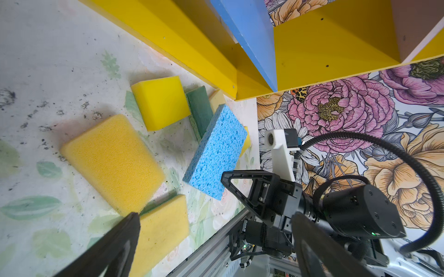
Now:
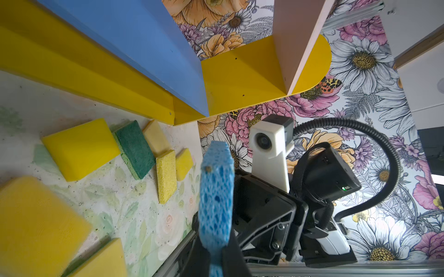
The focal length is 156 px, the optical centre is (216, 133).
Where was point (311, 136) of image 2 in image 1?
[418, 131]
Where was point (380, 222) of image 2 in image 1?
out of view
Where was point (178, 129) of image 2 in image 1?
[239, 105]
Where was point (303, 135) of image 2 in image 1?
[405, 129]
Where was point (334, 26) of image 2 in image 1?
out of view
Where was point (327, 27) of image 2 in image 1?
out of view
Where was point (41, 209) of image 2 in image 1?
[129, 148]
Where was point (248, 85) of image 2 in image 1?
[336, 53]
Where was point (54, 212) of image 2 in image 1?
[138, 154]
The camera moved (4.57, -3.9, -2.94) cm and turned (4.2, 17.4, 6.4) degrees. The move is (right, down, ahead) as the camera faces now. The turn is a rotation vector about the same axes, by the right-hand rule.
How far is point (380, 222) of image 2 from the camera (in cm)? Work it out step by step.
In image 1: out of view, so can't triangulate
Estimated depth ≈ 66.4 cm
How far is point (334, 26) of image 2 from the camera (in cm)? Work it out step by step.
In image 1: out of view, so can't triangulate
Estimated depth ≈ 76.0 cm
